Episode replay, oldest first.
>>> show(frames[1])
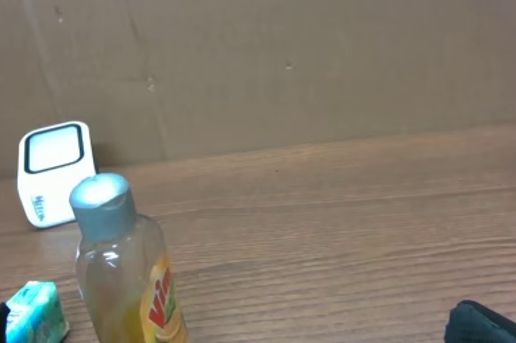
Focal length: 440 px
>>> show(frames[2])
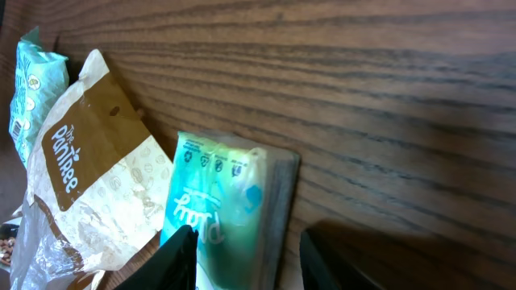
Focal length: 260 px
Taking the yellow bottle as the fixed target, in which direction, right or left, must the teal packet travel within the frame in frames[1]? Right.
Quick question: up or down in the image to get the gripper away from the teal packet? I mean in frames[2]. Down.
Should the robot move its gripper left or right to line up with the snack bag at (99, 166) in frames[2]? Left.
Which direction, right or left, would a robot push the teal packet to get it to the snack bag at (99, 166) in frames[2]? Left.
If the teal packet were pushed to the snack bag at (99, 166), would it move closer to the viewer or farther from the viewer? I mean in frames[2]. Farther.
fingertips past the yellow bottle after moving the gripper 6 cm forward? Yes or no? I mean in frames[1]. No.
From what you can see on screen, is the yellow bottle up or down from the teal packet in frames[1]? Up.
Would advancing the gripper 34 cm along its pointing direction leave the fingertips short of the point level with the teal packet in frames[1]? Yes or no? No.
